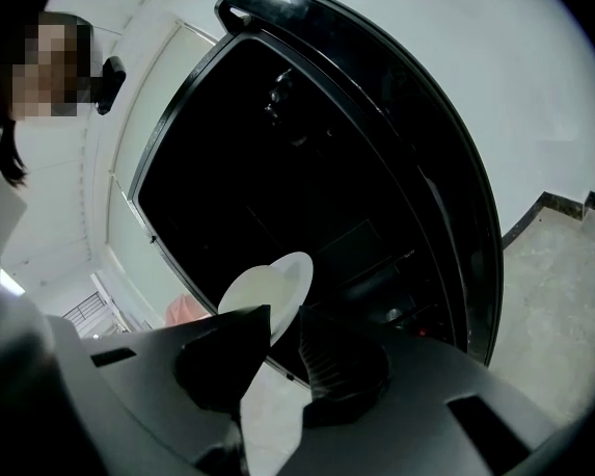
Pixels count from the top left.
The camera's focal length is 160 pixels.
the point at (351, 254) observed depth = 44.4cm
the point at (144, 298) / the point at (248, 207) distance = 283.9cm
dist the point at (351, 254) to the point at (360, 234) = 6.3cm
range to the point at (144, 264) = 137.8cm
